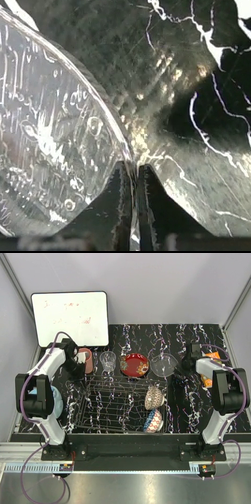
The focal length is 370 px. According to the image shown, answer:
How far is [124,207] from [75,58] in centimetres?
8.5

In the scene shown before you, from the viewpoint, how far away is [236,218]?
0.523 feet

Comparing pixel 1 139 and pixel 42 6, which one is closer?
pixel 42 6

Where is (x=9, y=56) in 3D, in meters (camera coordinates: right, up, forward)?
(-0.052, 0.031, 0.166)

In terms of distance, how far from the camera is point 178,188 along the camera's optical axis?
0.548 ft

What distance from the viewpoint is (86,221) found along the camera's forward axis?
0.282 feet

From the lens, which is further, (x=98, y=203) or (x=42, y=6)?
(x=42, y=6)

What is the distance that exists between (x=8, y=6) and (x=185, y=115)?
0.307 ft

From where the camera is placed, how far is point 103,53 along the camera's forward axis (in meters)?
0.15

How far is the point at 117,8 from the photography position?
141 millimetres

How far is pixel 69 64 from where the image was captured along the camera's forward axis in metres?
0.16

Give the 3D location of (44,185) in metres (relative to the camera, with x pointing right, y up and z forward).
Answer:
(-0.044, -0.033, 0.202)

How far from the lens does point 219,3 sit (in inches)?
4.83

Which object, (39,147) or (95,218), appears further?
(39,147)

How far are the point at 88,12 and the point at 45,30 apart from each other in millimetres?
25

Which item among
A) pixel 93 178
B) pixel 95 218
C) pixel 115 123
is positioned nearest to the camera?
pixel 95 218

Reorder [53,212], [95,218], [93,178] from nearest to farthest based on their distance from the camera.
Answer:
[95,218]
[93,178]
[53,212]

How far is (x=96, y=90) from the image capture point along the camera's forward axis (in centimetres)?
15.6

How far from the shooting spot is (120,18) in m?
0.14

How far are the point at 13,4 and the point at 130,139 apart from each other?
0.08m

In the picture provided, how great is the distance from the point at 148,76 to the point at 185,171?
0.05m

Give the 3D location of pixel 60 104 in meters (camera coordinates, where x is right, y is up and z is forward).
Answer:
(-0.030, 0.010, 0.169)

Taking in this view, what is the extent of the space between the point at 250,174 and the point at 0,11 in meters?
0.12
